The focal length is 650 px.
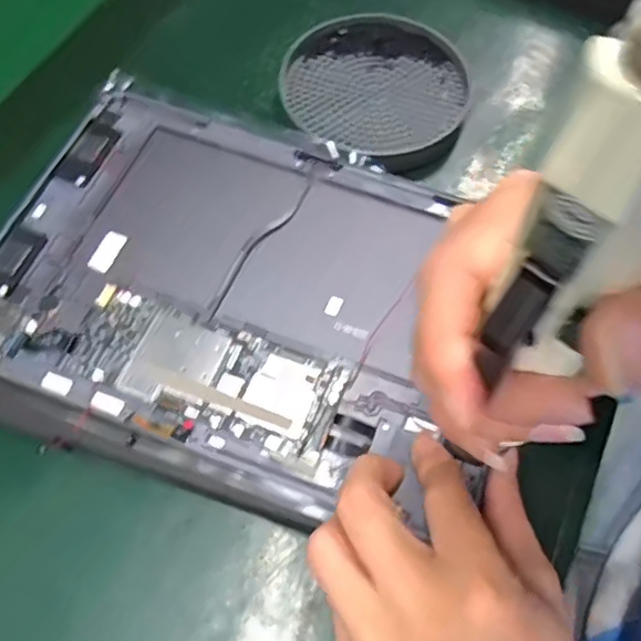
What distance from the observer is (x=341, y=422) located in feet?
0.94

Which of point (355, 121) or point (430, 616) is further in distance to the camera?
point (355, 121)

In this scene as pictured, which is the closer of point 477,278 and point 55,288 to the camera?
point 477,278

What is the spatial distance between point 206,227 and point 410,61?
177 millimetres

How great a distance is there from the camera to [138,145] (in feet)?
1.14

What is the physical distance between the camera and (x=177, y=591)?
0.66 metres

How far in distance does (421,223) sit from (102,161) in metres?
0.17

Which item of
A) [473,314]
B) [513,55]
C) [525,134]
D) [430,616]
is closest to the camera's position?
[473,314]

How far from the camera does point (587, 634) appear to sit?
0.39 meters

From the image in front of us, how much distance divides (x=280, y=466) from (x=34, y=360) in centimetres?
12.1

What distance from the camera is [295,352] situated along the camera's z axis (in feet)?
0.99

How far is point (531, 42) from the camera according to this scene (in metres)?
0.43

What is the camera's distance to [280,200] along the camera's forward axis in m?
0.34

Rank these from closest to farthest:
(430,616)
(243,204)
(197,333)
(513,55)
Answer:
(430,616) → (197,333) → (243,204) → (513,55)

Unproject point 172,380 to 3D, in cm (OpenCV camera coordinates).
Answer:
(-6.6, 2.6, 29.6)

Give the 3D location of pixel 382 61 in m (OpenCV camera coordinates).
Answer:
(0.039, -0.165, 0.402)

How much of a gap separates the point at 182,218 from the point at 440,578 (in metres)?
0.21

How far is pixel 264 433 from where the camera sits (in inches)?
11.24

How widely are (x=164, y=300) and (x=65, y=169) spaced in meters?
0.10

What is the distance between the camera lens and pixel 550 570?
0.25 m

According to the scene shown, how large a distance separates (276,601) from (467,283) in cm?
18.3

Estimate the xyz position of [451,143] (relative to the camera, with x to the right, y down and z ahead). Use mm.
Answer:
(78, -106, 377)

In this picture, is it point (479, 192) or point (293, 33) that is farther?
point (293, 33)
